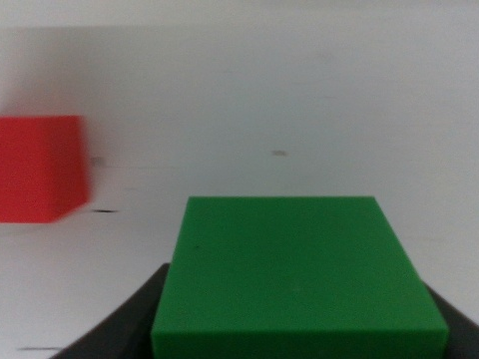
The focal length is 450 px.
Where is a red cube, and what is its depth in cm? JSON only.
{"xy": [16, 164], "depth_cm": 19.9}
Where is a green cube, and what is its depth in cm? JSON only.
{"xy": [293, 285], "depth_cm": 9.9}
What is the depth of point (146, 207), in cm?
25.6
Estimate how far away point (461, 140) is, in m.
0.247
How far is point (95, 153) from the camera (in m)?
0.253
